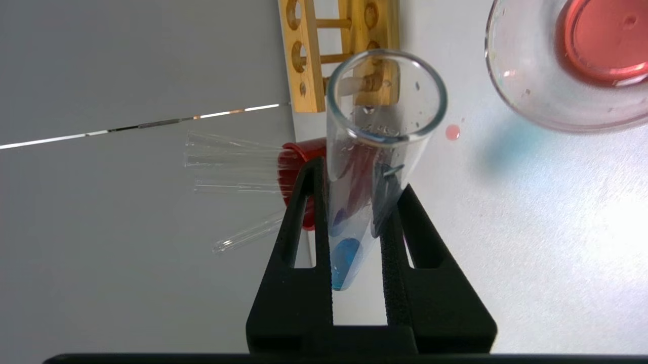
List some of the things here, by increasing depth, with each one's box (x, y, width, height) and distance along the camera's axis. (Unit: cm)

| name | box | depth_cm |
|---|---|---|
| red round lid | [564, 0, 84, 84] | 16.1 |
| clear glass bowl | [485, 0, 163, 132] | 19.2 |
| wooden test tube rack | [278, 0, 121, 113] | 28.1 |
| red cup | [277, 138, 49, 93] | 30.5 |

